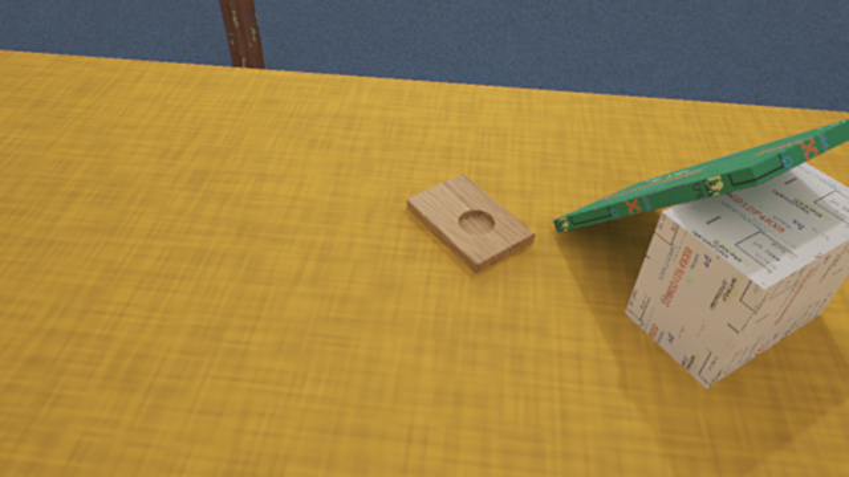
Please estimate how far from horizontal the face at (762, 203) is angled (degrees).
0
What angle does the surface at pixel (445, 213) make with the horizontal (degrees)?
0
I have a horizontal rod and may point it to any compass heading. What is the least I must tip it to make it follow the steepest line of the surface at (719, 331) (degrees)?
90
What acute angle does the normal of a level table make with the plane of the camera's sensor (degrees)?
44
